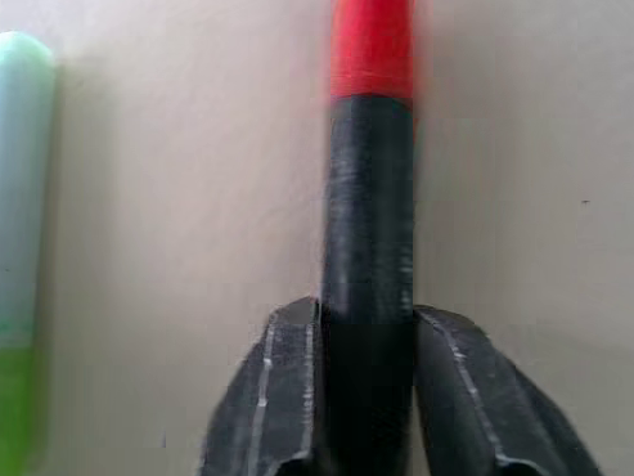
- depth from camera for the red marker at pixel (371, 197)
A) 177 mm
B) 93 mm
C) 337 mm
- B) 93 mm
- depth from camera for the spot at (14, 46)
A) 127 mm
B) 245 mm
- A) 127 mm
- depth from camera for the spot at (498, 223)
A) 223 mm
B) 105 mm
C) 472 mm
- B) 105 mm
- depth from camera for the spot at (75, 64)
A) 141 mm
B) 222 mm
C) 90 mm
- A) 141 mm
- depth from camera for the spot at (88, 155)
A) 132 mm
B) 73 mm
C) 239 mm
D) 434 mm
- A) 132 mm
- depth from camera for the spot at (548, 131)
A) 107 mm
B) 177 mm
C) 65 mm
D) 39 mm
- A) 107 mm
